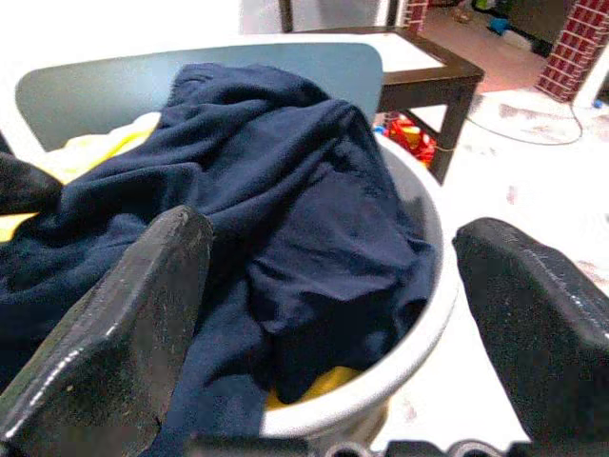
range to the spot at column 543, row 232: 109 cm
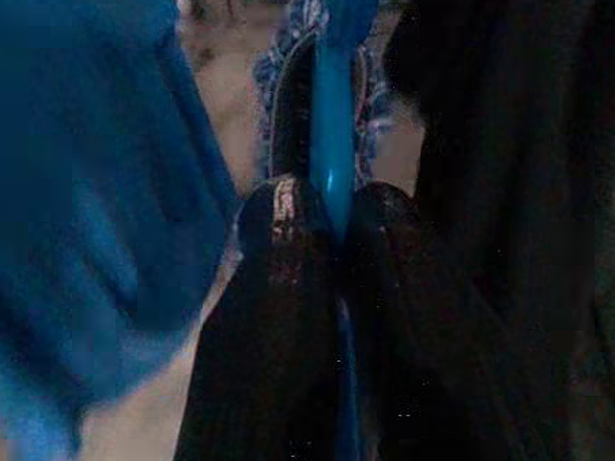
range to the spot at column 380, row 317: 7 cm
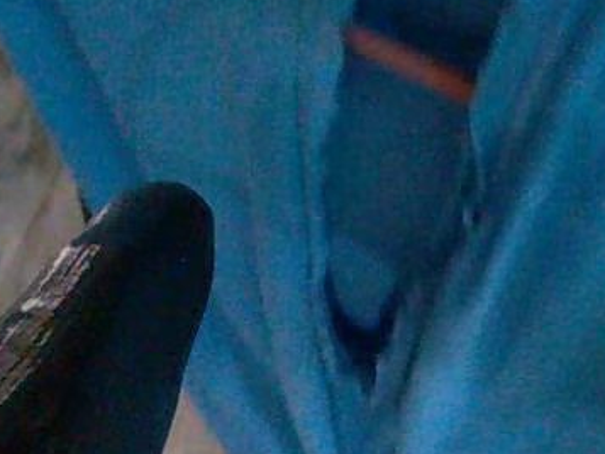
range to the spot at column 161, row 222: 9 cm
